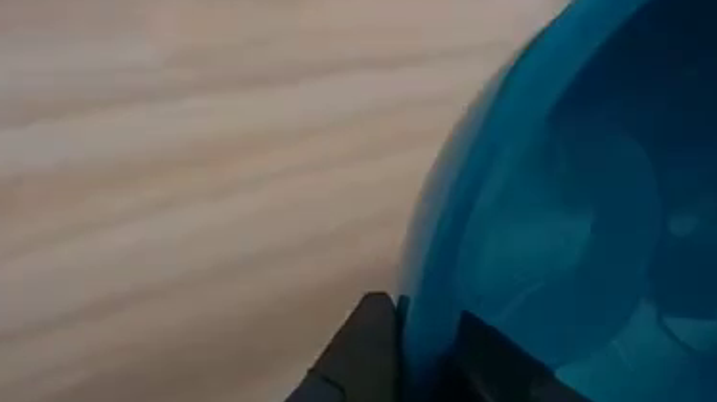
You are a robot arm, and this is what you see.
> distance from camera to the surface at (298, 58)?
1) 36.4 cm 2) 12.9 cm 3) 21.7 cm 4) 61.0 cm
1) 36.4 cm
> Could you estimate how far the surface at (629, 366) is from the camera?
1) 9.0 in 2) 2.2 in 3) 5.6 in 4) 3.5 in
3) 5.6 in
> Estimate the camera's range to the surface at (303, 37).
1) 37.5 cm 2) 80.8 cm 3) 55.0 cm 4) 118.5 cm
1) 37.5 cm
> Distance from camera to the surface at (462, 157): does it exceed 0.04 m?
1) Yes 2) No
1) Yes
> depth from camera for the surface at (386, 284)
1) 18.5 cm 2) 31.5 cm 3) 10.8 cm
2) 31.5 cm
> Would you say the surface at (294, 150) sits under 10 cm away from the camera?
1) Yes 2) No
2) No
